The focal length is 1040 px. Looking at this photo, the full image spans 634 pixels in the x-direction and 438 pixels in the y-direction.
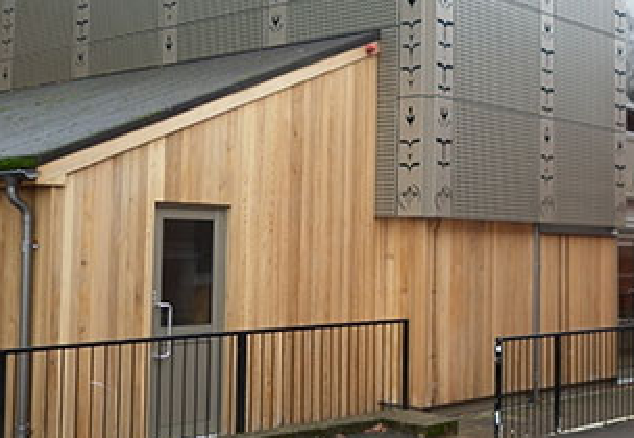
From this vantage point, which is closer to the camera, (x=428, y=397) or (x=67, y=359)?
(x=67, y=359)

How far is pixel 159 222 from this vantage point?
9.17 metres

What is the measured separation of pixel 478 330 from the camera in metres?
11.5

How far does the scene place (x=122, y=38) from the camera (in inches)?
553

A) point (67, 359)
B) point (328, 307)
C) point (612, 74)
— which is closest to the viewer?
point (67, 359)

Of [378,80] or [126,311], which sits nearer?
[126,311]

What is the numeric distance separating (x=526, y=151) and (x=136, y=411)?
18.5ft

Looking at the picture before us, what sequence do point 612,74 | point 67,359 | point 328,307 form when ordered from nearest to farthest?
point 67,359
point 328,307
point 612,74

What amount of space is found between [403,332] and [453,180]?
1.67 meters

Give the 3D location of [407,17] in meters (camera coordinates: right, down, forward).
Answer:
(0.95, -2.11, 10.79)

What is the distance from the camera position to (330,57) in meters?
10.4

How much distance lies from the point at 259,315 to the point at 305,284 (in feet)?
2.22

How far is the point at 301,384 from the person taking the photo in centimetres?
1002

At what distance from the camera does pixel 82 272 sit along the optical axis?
8440mm

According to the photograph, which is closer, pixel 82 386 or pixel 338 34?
pixel 82 386

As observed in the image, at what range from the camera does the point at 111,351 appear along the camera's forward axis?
28.1ft

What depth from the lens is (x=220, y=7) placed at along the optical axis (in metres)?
12.7

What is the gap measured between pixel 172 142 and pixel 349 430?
3136 mm

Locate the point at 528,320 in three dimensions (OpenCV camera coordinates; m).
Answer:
(2.49, 1.19, 12.21)

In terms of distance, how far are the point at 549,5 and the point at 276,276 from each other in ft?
16.6

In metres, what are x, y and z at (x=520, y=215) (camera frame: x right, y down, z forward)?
(2.33, -0.04, 11.85)

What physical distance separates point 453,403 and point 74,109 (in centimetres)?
516

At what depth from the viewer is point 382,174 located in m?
11.0
